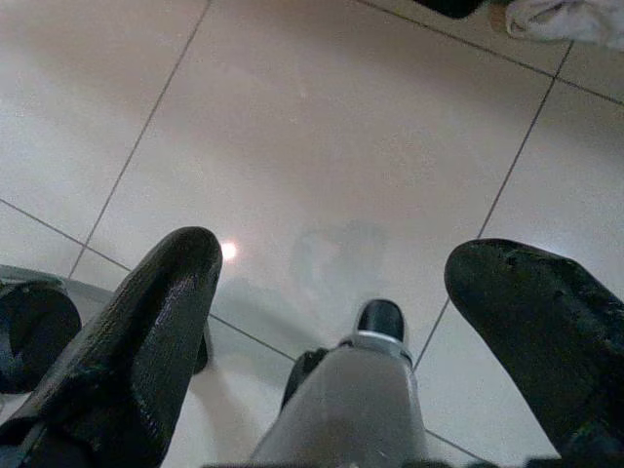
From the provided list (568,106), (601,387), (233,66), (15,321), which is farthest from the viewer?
(233,66)

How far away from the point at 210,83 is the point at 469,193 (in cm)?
45.2

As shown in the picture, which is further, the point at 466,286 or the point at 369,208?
the point at 369,208

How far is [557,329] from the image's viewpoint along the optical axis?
68mm

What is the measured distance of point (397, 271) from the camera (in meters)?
0.589

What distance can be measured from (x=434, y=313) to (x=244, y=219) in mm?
323

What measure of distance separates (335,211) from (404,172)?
119 millimetres

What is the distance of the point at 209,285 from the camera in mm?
95

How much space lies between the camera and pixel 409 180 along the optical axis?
0.599 meters

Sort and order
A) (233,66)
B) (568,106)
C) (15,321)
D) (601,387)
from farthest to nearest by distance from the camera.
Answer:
(233,66) → (568,106) → (15,321) → (601,387)

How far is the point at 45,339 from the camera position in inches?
12.90

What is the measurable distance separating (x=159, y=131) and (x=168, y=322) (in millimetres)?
669

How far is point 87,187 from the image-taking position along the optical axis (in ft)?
2.228

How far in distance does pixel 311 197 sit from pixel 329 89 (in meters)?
0.175

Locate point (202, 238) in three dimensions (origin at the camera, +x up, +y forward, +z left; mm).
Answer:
(-2, 92, 26)

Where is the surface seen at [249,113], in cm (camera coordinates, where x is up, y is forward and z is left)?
(19.0, 64.6, 10.6)

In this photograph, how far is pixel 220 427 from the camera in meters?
0.634

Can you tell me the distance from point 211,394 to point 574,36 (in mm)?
767

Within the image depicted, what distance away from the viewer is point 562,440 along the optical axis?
0.069 m

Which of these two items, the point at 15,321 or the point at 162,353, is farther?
the point at 15,321

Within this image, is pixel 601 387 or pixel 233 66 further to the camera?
pixel 233 66

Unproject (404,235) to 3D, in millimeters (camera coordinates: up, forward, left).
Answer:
(-8, 593, -134)

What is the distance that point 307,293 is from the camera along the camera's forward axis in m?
0.610
